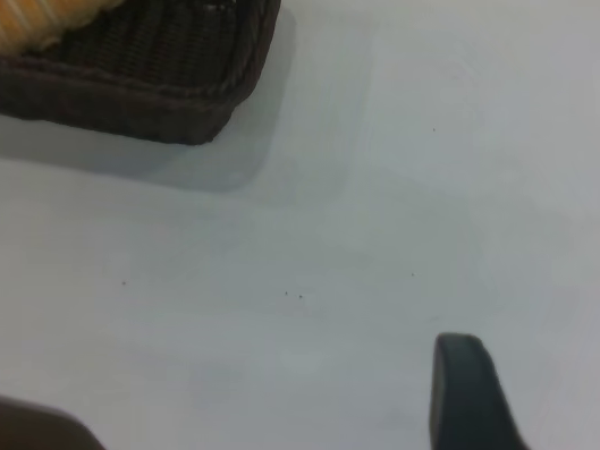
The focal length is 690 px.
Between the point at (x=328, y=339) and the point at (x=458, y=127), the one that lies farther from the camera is the point at (x=458, y=127).
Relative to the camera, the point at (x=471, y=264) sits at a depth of 19.0 inches.
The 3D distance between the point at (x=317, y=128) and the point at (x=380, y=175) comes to 2.5 inches.
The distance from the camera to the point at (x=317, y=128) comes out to 21.0 inches.
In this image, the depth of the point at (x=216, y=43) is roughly 21.7 inches.
